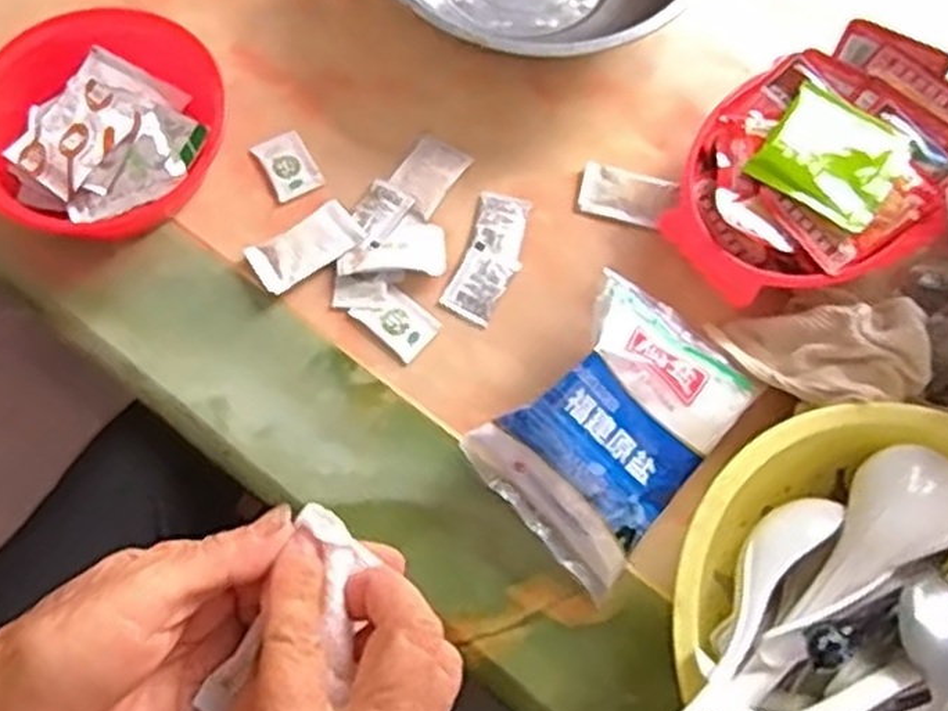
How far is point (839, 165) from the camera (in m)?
0.589
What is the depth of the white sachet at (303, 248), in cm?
61.9
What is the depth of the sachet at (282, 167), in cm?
65.3
